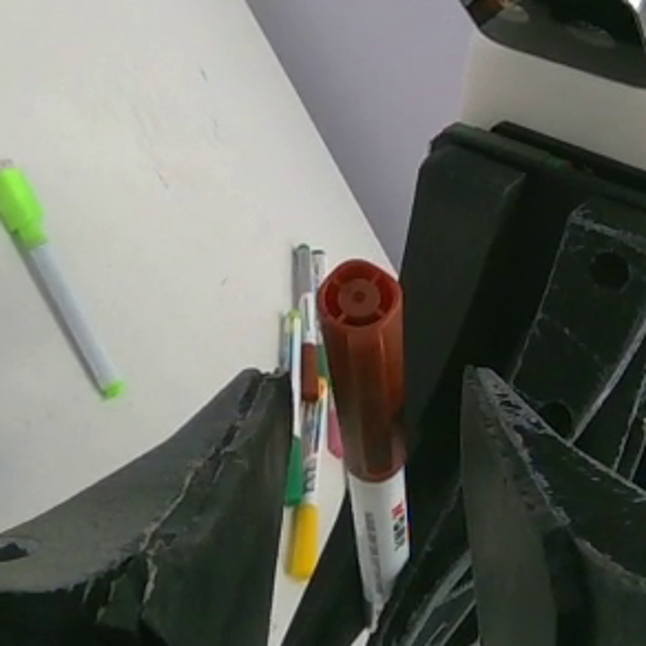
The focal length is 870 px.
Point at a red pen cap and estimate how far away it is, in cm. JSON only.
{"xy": [359, 297], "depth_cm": 11.7}
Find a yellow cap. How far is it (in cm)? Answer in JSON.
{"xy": [306, 518], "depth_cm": 44.6}
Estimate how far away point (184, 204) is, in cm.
50.8
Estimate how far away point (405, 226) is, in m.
0.798
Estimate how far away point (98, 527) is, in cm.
8.0
